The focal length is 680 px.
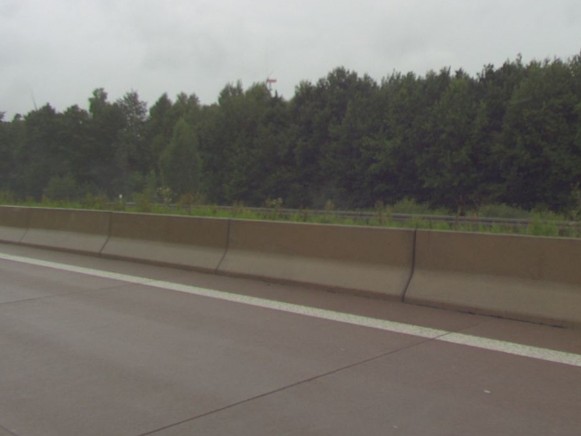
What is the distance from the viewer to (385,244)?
8.09m

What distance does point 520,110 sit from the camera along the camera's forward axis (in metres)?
57.4

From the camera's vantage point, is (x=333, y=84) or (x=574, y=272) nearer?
(x=574, y=272)

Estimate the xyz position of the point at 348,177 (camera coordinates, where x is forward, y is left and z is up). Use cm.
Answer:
(7146, -622, 416)

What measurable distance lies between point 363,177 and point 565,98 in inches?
824

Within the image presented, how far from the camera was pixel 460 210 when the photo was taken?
7.68m

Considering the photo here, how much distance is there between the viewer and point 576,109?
53924 mm

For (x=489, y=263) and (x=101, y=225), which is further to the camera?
(x=101, y=225)

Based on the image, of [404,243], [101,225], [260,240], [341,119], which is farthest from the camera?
[341,119]

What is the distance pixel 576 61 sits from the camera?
202 ft

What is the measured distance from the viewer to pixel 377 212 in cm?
866

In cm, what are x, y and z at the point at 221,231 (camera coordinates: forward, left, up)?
(1047, 102, -18)

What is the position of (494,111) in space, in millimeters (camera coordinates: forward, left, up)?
(63353, -19706, 9944)

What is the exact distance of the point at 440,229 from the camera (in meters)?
7.89

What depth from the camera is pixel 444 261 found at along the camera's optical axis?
739 centimetres

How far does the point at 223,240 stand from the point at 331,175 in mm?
61348

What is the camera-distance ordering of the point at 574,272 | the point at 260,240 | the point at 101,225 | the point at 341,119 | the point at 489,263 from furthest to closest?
the point at 341,119, the point at 101,225, the point at 260,240, the point at 489,263, the point at 574,272

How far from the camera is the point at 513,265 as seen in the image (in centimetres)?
676

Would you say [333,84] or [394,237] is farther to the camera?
[333,84]

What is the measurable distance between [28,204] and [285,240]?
921cm

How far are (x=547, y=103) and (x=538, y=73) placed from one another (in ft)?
10.1

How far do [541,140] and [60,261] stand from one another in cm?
5041

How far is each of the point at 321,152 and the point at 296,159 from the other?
386 cm
